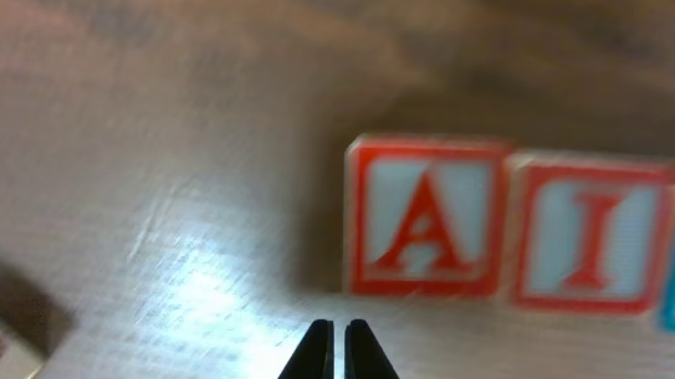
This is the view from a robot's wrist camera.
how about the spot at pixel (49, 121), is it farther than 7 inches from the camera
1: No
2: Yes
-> 1
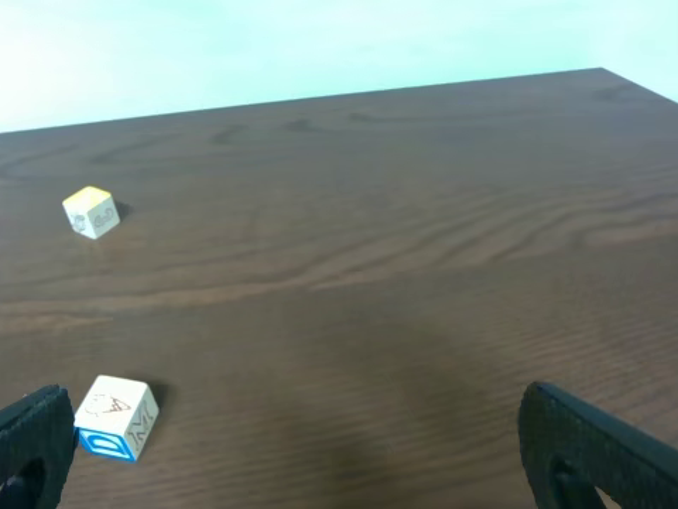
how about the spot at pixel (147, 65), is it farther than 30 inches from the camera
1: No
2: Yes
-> 1
